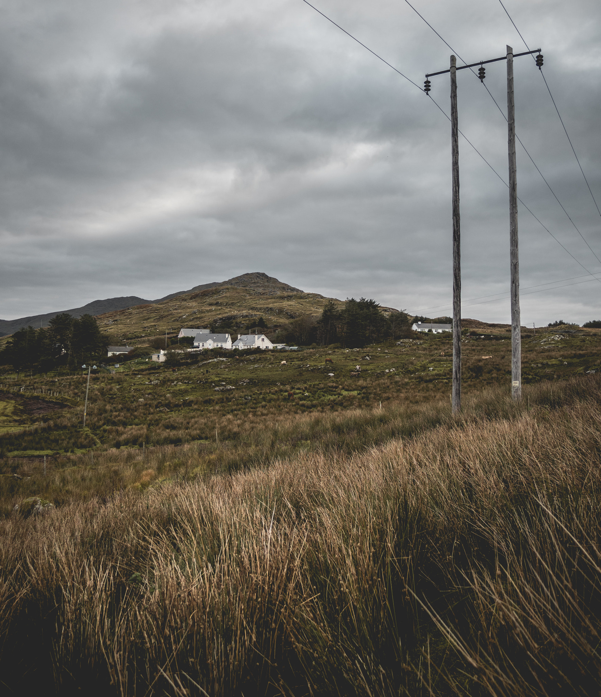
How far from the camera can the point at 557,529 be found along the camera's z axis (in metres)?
1.81

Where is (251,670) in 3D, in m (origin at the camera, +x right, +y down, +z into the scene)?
(-0.21, 1.40, 1.47)

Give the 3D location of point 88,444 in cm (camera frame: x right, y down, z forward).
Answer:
(-1147, 519, 1831)

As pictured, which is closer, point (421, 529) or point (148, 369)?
point (421, 529)

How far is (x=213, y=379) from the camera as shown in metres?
39.5

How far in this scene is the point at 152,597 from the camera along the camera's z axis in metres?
1.80

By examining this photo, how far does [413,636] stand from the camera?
5.42 feet

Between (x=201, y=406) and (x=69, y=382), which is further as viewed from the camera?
(x=69, y=382)

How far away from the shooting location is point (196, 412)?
24734 mm

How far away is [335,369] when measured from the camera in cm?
3812

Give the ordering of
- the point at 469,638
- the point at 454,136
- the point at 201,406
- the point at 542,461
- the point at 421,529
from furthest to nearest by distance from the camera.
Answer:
1. the point at 201,406
2. the point at 454,136
3. the point at 542,461
4. the point at 421,529
5. the point at 469,638

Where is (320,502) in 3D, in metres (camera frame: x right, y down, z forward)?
(0.18, 1.42, 3.11)

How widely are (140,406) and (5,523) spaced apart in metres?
25.7

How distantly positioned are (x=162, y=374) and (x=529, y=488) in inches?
2064

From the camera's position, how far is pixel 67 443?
59.7 feet

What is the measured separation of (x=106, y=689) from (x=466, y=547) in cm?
208

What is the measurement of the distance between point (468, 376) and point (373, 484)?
24947 mm

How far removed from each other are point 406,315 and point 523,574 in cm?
8220

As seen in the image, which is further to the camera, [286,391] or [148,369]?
[148,369]

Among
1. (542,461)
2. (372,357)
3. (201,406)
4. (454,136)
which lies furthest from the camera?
(372,357)

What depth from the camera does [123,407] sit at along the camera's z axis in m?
29.0

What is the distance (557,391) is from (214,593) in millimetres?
10584

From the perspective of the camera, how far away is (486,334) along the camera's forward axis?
6481cm
